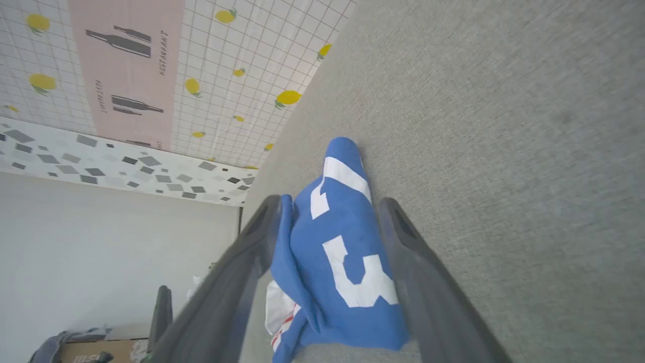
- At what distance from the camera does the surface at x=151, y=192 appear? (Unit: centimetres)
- The depth is 150.1 cm.
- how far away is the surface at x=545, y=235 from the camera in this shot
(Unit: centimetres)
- 9.7 cm from the camera.
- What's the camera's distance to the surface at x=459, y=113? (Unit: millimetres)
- Roughly 142 mm from the viewpoint.
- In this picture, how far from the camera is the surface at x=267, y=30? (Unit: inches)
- Its depth is about 28.7 in.
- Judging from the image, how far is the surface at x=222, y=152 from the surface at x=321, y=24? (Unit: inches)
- It comes to 30.0 in.
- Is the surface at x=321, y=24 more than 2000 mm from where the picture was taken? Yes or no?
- no
